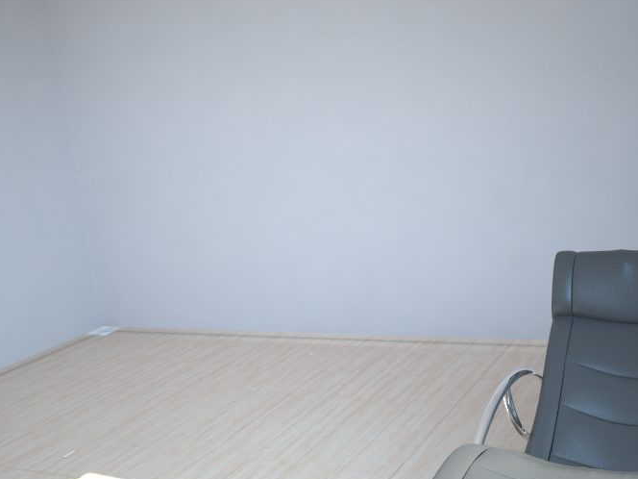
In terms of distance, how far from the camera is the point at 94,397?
17.4ft

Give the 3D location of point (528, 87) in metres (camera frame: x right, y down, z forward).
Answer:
(1.23, -0.89, 5.02)

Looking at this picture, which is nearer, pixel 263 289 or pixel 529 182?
pixel 529 182

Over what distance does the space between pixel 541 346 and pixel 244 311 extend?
2188 millimetres

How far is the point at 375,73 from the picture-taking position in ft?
17.9

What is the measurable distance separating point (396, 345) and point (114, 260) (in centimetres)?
248

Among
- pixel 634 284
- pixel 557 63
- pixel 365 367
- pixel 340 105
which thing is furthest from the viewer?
pixel 340 105

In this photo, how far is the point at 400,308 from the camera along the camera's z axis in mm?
5690

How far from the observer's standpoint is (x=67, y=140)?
6.70 metres

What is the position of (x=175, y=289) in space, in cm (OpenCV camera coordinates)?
(-111, 39, 656)

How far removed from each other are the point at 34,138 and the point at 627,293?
469 centimetres

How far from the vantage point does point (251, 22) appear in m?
5.79

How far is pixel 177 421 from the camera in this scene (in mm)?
4699

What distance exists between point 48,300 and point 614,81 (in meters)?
4.28

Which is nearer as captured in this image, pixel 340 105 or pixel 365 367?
pixel 365 367

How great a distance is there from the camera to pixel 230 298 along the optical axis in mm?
6329

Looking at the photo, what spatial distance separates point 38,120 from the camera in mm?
6443

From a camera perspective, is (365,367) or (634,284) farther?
(365,367)

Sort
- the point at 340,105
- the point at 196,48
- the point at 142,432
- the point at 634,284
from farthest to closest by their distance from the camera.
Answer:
the point at 196,48, the point at 340,105, the point at 142,432, the point at 634,284

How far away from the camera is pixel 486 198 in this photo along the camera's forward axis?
5.27 m

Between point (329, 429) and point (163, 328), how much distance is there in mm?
2685

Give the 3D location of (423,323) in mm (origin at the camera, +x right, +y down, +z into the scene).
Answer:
(691, 558, 5633)

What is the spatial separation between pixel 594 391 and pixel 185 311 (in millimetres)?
4097
